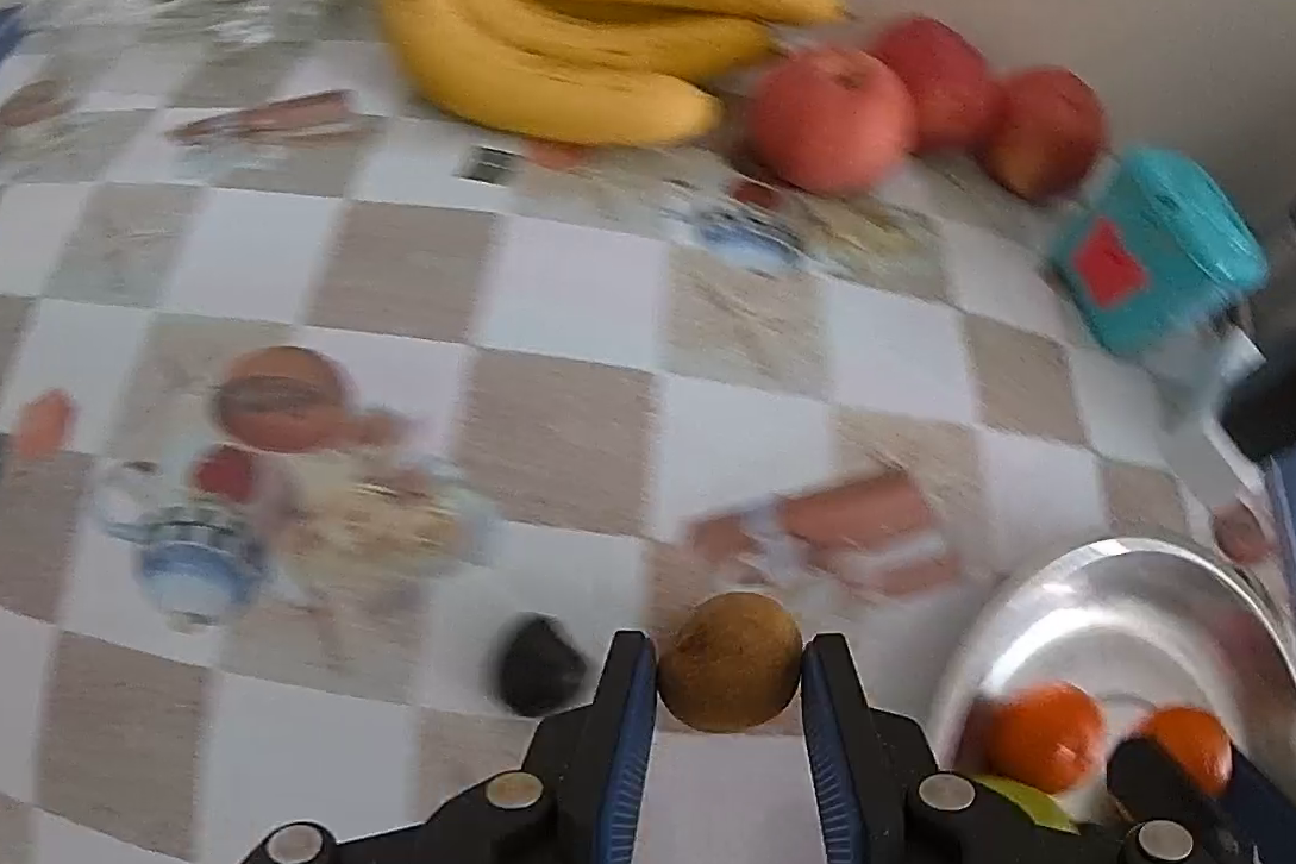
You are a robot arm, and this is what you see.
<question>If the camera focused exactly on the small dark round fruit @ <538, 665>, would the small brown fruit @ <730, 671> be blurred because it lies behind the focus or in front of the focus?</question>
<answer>in front of the focus</answer>
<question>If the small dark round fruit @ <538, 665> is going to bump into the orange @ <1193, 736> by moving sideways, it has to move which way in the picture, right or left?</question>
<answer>right</answer>
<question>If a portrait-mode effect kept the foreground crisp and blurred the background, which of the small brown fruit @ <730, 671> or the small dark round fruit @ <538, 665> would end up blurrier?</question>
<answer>the small dark round fruit</answer>
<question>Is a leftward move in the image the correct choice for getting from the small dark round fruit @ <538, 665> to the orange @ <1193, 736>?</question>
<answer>no</answer>
